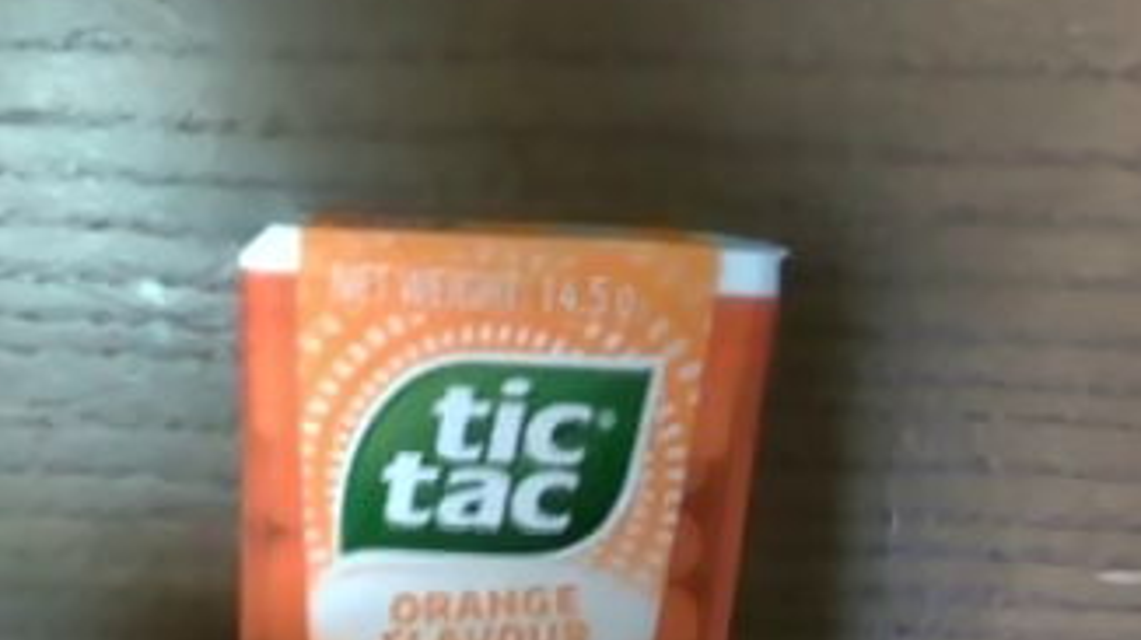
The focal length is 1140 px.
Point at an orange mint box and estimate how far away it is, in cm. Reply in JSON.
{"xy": [502, 375], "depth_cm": 7.7}
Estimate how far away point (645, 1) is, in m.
0.089
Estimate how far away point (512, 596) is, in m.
0.080
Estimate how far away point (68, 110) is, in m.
0.089
